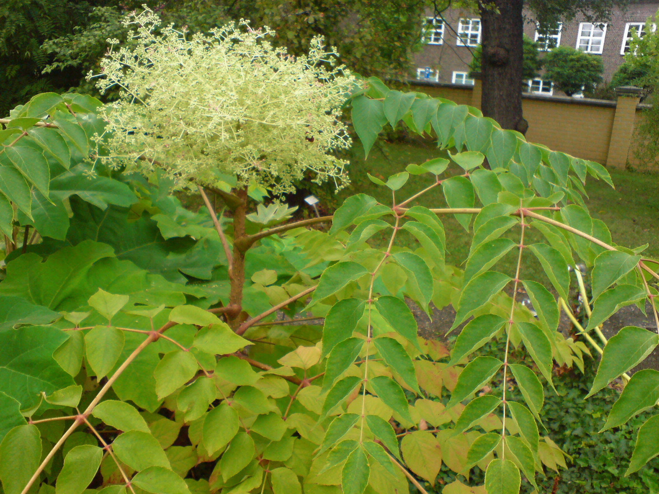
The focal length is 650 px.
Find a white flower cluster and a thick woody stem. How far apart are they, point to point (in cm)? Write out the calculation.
White flower cluster: pixel (225, 107), depth ≈ 94.9 cm
Thick woody stem: pixel (238, 262), depth ≈ 110.1 cm
Difference in the image plane ≈ 22.9 cm
Depth difference = 110.1 - 94.9 = 15.2 cm
Straight-line distance = √(difference in the image plane² + depth difference²) = √(22.9² + 15.2²) = 27.5 cm
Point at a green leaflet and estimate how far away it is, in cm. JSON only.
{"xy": [537, 347], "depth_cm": 76.7}
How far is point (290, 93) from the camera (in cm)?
101.6
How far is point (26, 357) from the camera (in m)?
0.863
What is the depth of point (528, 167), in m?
1.247
